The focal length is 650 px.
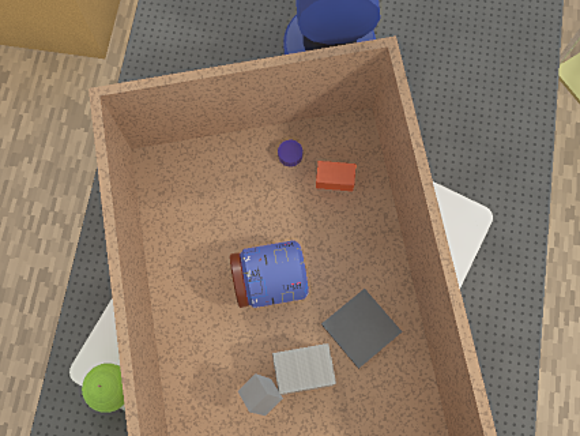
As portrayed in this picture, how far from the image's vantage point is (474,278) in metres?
0.93

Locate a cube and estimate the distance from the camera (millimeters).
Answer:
(260, 395), 795 millimeters

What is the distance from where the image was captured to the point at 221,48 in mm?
1045

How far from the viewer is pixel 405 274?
0.93 meters

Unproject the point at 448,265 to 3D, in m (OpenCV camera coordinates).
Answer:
(0.185, 0.055, 0.763)

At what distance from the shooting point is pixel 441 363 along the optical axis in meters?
0.84

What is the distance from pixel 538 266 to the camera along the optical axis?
3.074ft

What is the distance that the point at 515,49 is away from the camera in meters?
1.04

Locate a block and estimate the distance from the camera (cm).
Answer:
[304, 369], 82.9 cm

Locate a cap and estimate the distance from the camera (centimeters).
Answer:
[290,153], 96.9 centimeters

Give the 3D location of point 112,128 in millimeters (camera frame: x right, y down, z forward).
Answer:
(-238, -119, 871)

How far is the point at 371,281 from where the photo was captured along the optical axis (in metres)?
0.93

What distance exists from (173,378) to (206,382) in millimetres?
46

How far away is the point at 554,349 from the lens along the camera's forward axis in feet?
5.96
